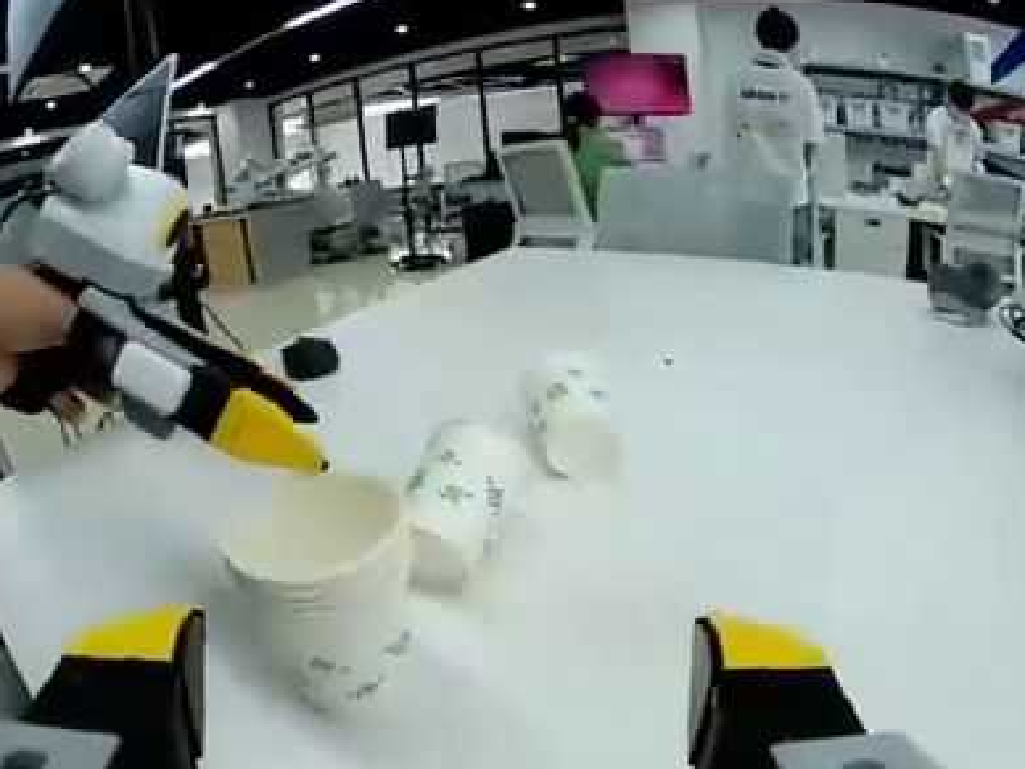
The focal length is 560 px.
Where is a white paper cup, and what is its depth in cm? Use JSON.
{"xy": [566, 410], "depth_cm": 38.3}
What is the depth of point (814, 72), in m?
3.473
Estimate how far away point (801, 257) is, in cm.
214.8
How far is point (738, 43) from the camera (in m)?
3.878
